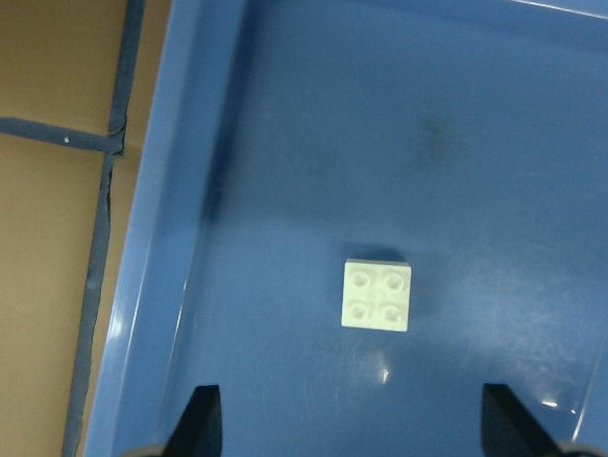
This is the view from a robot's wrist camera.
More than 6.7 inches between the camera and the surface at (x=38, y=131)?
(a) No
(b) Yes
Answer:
(b)
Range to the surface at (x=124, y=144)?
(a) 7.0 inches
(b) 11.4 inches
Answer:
(b)
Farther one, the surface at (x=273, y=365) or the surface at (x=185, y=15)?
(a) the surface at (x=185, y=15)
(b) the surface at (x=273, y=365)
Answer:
(b)
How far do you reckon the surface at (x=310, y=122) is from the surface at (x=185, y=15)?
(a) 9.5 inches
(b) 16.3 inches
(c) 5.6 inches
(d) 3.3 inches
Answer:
(d)
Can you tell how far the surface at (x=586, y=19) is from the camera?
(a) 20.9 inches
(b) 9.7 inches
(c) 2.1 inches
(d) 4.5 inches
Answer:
(b)
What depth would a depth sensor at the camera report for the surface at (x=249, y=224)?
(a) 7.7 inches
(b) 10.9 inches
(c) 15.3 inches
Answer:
(b)
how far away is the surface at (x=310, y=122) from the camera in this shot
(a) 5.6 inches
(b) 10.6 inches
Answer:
(b)
